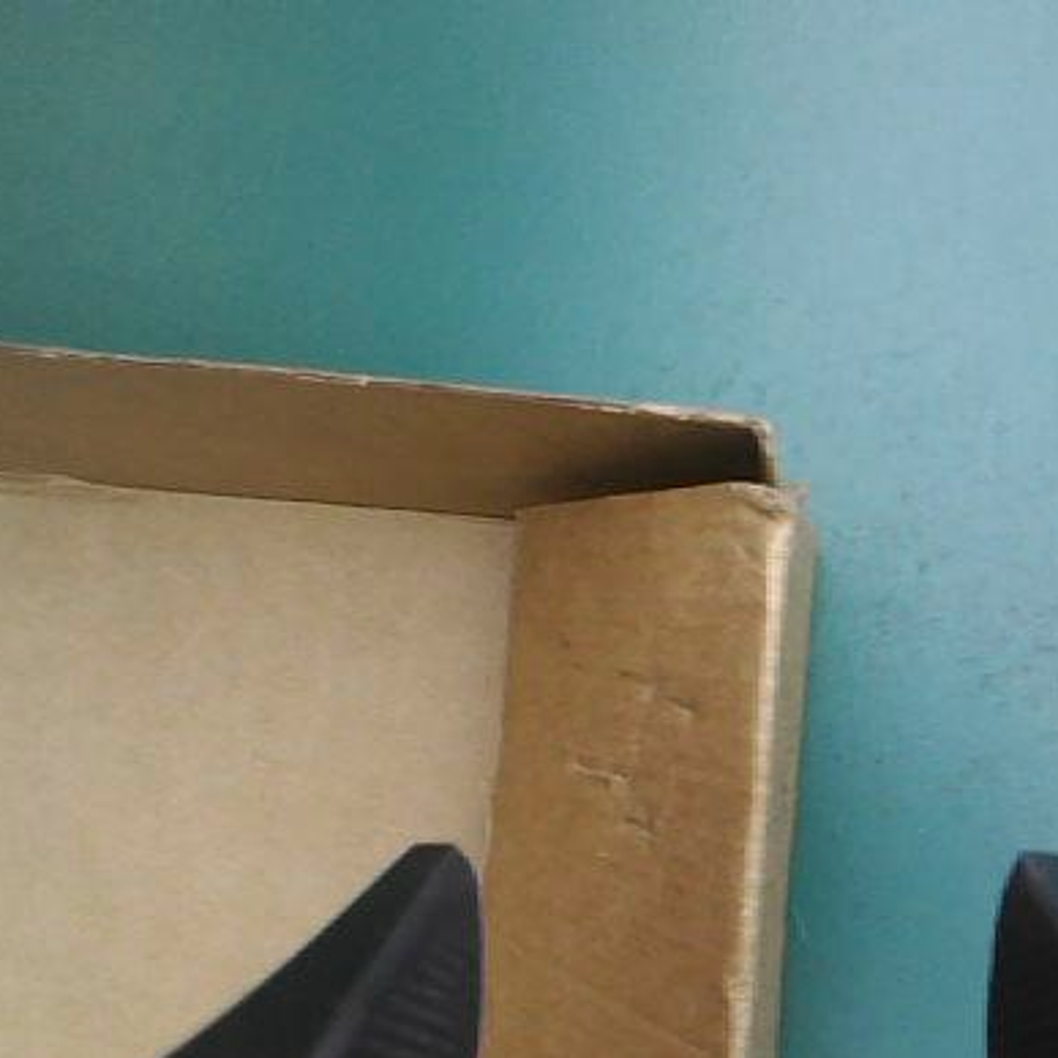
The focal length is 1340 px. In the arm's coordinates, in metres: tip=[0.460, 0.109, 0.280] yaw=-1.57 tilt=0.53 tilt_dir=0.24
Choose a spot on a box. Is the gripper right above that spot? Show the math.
Box: pixel (211, 633)
Where the gripper would land: (834, 854)
Gap right in the picture ≈ -0.153 m
Gap up in the picture ≈ 0.051 m
Picture right, in the arm's axes = (cos(yaw), sin(yaw)) = (cos(-1.57), sin(-1.57)) = (0.001, -1.000)
Picture up, in the arm's axes = (-sin(yaw), cos(yaw)) = (1.000, 0.001)
Move = gap right · picture right + gap up · picture up = -0.153 · (0.001, -1.000) + 0.051 · (1.000, 0.001) = (0.051, 0.153) m
Target = tip + move = (0.460, 0.109) + (0.051, 0.153) = (0.511, 0.262) m
Length of the move = √(0.051² + 0.153²) = 0.161 m
Lined up (within 0.02 m)? 0.161 ≥ 0.02, so no
